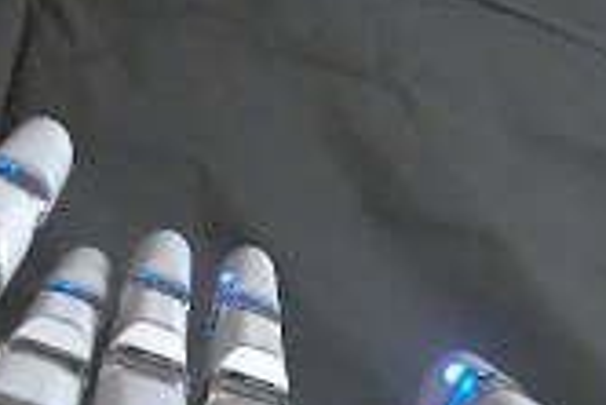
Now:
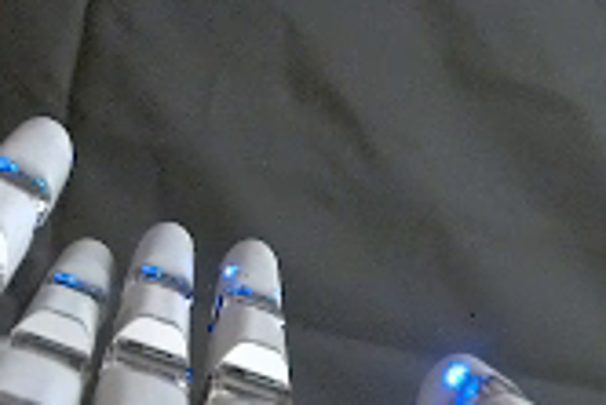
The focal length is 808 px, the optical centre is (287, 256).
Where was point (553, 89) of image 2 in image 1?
[476, 224]
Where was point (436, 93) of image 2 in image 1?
[357, 233]
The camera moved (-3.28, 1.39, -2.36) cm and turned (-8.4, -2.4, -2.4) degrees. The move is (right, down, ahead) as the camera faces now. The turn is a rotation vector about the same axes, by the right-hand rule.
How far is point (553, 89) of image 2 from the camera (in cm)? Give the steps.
Match in image 1: (476, 224)
Lens distortion: small, but non-square pixels can throw off triangulation
Depth by eye ≈ 62.2 cm
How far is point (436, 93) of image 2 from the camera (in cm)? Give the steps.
Match in image 1: (357, 233)
Lens distortion: small, but non-square pixels can throw off triangulation
Depth by eye ≈ 59.8 cm
